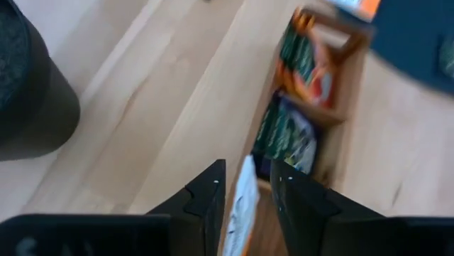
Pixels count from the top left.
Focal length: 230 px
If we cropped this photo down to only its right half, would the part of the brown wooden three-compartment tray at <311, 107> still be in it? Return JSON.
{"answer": "yes"}
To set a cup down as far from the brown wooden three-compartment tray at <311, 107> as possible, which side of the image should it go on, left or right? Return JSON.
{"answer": "left"}
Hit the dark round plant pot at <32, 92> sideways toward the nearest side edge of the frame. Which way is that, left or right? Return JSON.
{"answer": "left"}
